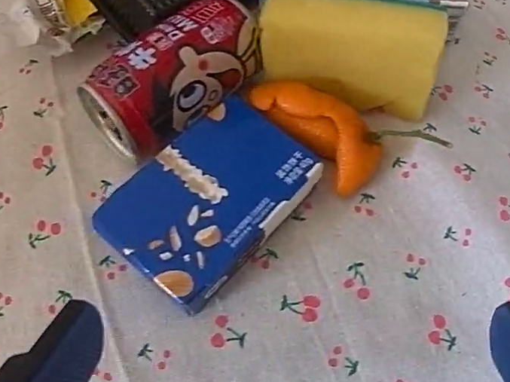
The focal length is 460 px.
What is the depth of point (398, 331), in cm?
19.6
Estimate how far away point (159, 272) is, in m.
0.176
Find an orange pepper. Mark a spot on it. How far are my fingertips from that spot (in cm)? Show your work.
Where the fingertips would meet: pixel (294, 296), depth: about 13.1 cm
Orange pepper: pixel (331, 131), depth: about 21.6 cm
Forward = object depth - fingertip depth = 21.6 - 13.1 = 8.5 cm
Right of the fingertips: about 1.7 cm
Down from the fingertips: about -5.5 cm
Straight-line distance = sqrt(forward^2 + right^2 + down^2) = sqrt(8.5^2 + 1.7^2 + (-5.5)^2) = 10.3 cm
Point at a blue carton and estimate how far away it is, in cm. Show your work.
Pixel: (206, 214)
Edge pixels: (161, 153), (260, 245)
Size in the image = sqrt((260 - 161)^2 + (245 - 153)^2) = 135 px
Actual size: about 6.0 cm
Depth = focal length * actual size / size in the image = 460 * 6.0 / 135 = 20.4 cm
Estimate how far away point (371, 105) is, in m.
0.238
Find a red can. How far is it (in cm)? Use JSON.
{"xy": [172, 74], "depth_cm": 19.6}
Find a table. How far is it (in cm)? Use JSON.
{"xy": [466, 304], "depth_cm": 20.4}
